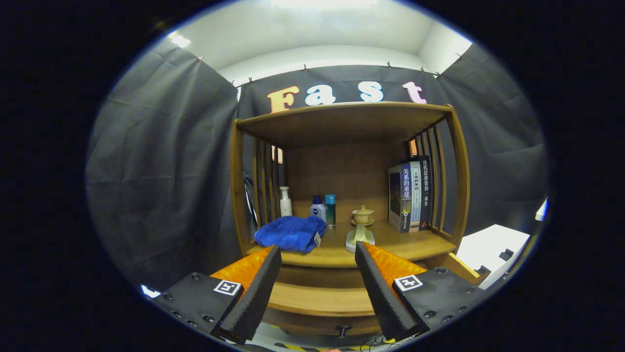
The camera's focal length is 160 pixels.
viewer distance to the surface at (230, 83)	1.105 m
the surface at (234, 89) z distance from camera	1.178 m
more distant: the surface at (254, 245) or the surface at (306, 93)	The surface at (306, 93)
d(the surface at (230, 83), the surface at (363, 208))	1.698 m
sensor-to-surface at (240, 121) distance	0.370 m
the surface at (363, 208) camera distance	0.596 m
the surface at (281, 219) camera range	0.498 m
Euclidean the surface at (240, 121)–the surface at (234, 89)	1.351 m
